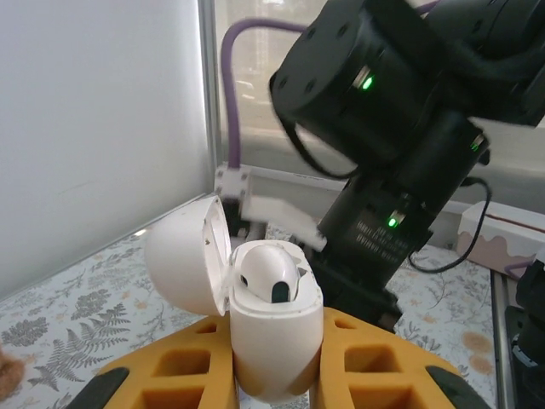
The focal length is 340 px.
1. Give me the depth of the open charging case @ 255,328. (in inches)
approx. 2.5 inches
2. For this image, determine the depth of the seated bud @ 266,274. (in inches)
approx. 2.7 inches
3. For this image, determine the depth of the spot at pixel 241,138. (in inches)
approx. 39.5 inches
